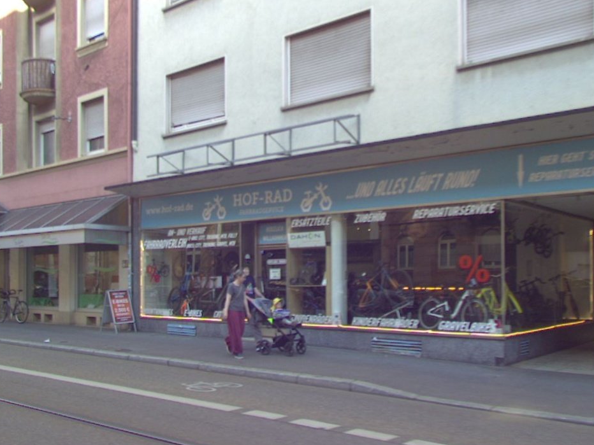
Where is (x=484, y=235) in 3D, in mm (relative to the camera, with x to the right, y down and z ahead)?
(4796, 351, 16678)

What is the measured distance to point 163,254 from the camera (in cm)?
1710

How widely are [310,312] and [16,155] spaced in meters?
13.0

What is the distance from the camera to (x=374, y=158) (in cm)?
1206

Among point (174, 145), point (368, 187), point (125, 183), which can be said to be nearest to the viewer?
point (368, 187)

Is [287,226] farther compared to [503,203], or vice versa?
[287,226]

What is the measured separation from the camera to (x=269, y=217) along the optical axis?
45.7 ft

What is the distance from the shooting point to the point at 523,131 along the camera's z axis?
400 inches

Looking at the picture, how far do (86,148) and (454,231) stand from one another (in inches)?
436

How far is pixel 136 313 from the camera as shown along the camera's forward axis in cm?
1668

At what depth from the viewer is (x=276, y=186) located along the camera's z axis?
13.9m

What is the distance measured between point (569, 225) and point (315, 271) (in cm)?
775

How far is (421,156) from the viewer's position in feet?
38.5

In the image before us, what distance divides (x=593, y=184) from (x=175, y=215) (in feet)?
31.6

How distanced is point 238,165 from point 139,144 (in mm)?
3783

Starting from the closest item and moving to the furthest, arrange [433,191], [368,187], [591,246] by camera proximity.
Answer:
1. [433,191]
2. [368,187]
3. [591,246]

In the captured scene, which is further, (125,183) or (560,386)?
(125,183)

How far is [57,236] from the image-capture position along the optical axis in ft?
54.2

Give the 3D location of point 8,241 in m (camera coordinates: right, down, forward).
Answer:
(-8.48, 0.53, 18.30)

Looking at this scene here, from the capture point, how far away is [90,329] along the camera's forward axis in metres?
18.0

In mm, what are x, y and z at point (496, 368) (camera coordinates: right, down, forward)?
(3230, 2316, 10394)

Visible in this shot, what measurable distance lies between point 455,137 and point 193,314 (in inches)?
307

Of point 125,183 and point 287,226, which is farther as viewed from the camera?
point 125,183
